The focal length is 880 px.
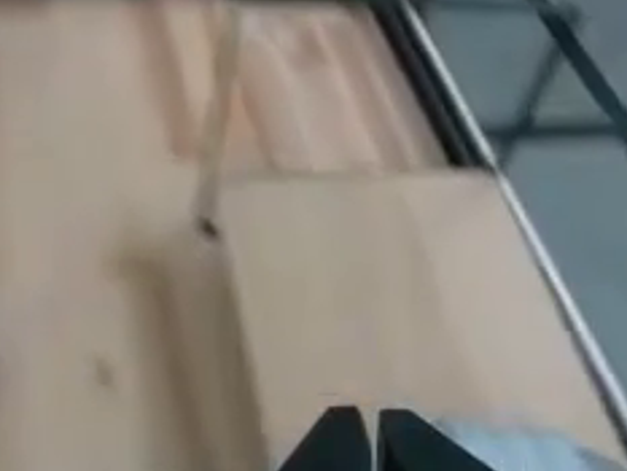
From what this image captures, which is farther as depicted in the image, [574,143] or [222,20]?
[574,143]

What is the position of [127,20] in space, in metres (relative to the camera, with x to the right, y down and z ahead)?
(-0.149, -0.171, 0.712)

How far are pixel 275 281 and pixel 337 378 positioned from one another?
0.071 meters

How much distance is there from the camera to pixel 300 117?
0.678 meters

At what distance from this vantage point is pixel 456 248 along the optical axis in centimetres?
55.7

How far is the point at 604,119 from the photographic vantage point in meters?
2.297

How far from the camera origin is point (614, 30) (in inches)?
101.87

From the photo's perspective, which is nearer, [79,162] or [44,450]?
[44,450]

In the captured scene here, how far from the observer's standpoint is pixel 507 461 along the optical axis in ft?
1.290

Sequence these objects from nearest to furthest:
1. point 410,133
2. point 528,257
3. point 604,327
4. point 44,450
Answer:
point 44,450 → point 528,257 → point 410,133 → point 604,327

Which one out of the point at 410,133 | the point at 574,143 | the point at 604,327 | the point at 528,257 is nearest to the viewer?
the point at 528,257

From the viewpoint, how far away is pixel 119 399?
0.491 meters

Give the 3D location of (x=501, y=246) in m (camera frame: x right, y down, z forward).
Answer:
(0.121, 0.008, 0.567)

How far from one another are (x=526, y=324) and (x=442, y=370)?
0.069m

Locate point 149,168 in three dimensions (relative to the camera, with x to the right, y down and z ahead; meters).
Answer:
(-0.114, -0.046, 0.613)

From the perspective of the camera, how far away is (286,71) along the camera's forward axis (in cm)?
71.2

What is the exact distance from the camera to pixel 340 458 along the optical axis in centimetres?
8.7

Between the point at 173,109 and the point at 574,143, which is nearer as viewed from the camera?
the point at 173,109

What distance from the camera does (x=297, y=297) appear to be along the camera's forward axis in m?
0.508

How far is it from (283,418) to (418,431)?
37.0 centimetres

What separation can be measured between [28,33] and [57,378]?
308mm

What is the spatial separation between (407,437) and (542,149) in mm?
2173

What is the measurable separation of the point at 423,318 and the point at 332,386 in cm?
7.6
